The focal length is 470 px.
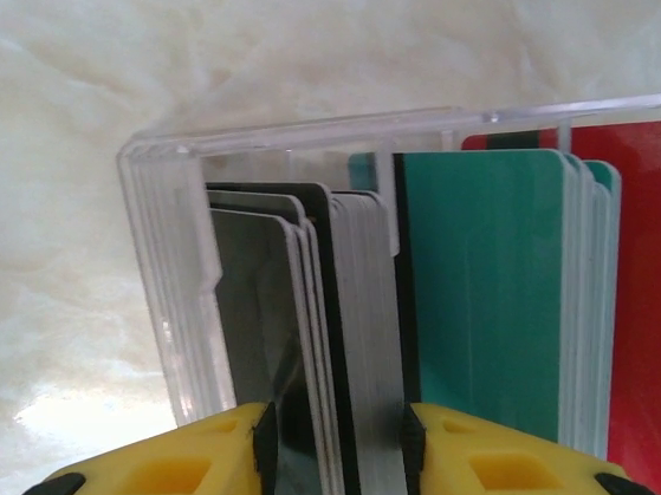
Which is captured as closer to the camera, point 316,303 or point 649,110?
point 316,303

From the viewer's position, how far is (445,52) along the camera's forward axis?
0.13m

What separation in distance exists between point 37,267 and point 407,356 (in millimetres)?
95

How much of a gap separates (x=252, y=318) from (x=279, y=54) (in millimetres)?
71

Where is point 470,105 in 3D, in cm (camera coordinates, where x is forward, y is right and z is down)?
(13.9, 4.2, -4.3)

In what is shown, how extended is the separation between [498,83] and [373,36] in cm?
4.2

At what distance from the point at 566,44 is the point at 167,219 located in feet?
0.43

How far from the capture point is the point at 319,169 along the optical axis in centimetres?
13.1

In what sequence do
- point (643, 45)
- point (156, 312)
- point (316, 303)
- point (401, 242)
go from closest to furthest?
point (316, 303) → point (401, 242) → point (156, 312) → point (643, 45)

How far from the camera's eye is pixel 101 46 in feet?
0.36

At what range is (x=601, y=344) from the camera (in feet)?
0.27

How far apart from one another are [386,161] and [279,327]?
0.05 meters

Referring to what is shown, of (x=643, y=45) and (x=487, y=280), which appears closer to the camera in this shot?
(x=487, y=280)

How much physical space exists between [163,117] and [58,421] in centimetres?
8.8

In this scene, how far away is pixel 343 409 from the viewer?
0.267 feet

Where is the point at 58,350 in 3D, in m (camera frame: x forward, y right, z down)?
(0.124, -0.072, 0.027)

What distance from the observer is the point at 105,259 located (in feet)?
0.40

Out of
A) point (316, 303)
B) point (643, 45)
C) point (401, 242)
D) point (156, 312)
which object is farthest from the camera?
point (643, 45)

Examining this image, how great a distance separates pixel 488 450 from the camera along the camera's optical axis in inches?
2.73

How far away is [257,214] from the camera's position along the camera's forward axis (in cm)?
8.3

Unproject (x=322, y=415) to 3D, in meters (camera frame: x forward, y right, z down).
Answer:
(0.081, -0.001, 0.029)

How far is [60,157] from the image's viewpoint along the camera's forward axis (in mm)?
114

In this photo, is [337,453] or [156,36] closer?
[337,453]
